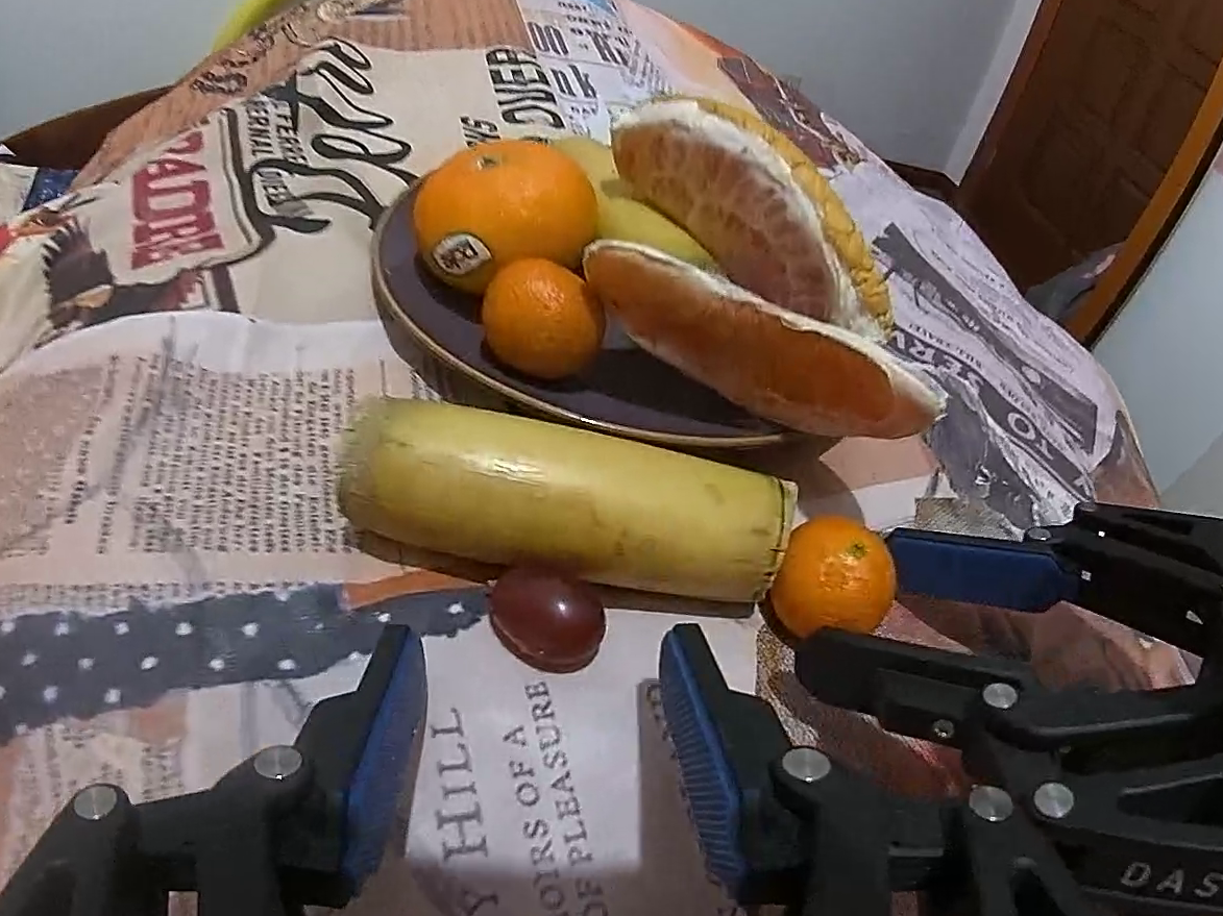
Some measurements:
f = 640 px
For my lab report, what is the width of the dark date-like fruit at <546, 618>? Answer: 2.6 centimetres or so.
What is the depth value of the peeled pomelo segment at <818, 378>? Answer: Depth: 15.5 centimetres.
How far is the dark date-like fruit at <546, 618> from me, looking through this camera? Answer: 13.7 centimetres or so.
Tell me how far it is between the peeled pomelo segment at <818, 378> and the newspaper-print cloth at <72, 543>. Answer: My estimate is 19.7 centimetres.
